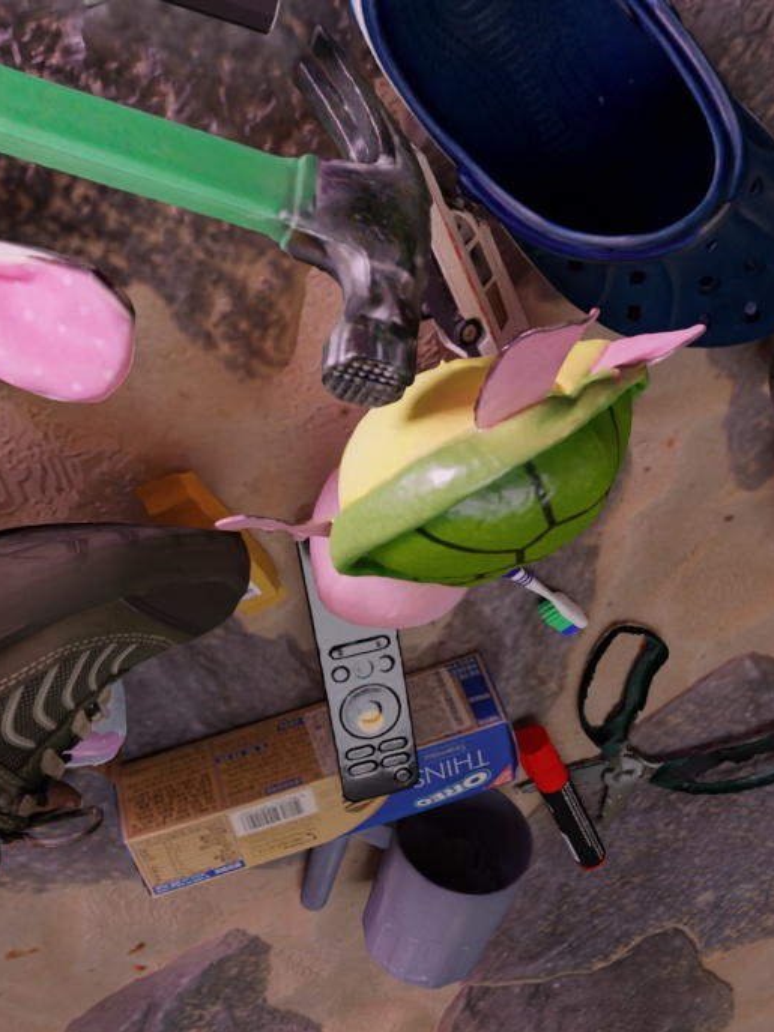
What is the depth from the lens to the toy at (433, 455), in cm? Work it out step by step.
Opposite edges: (327, 609), (703, 329)
True size parallel to the image plane ≈ 18.2 cm
Size in the image = √((703 − 327)² + (609 − 329)²) = 469 px
Focal length ≈ 1380 px
Depth = focal length × true size ÷ size in the image = 1380 × 18.2 ÷ 469 = 53.6 cm
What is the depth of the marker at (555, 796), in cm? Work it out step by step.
Opposite edges: (522, 725), (597, 868)
True size parallel to the image plane ≈ 9.9 cm
Size in the image = √((597 − 522)² + (868 − 725)²) = 161 px
Depth = focal length × true size ÷ size in the image = 1380 × 9.9 ÷ 161 = 84.9 cm
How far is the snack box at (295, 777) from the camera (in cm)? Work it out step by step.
Opposite edges: (123, 836), (507, 715)
True size parallel to the image plane ≈ 21.4 cm
Size in the image = √((507 − 123)² + (836 − 715)²) = 403 px
Depth = focal length × true size ÷ size in the image = 1380 × 21.4 ÷ 403 = 73.3 cm
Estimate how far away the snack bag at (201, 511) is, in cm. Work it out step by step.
Opposite edges: (156, 478), (273, 604)
True size parallel to the image plane ≈ 7.8 cm
Size in the image = √((273 − 156)² + (604 − 478)²) = 172 px
Depth = focal length × true size ÷ size in the image = 1380 × 7.8 ÷ 172 = 62.6 cm
